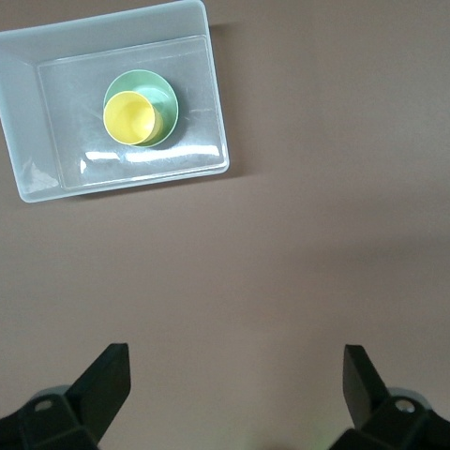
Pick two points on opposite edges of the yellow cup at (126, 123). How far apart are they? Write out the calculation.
Physical size ≈ 7.7 cm
Endpoints: (113, 137), (149, 101)
Size in pixels = √((149 − 113)² + (137 − 101)²) = 51 px
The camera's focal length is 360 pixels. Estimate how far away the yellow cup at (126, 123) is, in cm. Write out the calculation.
Depth = focal length × physical size ÷ size in pixels = 360 × 7.7 ÷ 51 = 54.4 cm
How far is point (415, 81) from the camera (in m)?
0.602
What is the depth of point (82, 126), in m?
0.620
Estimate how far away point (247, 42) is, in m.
0.597
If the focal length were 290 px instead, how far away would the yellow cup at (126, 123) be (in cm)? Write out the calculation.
Depth = focal length × physical size ÷ size in pixels = 290 × 7.7 ÷ 51 = 43.8 cm
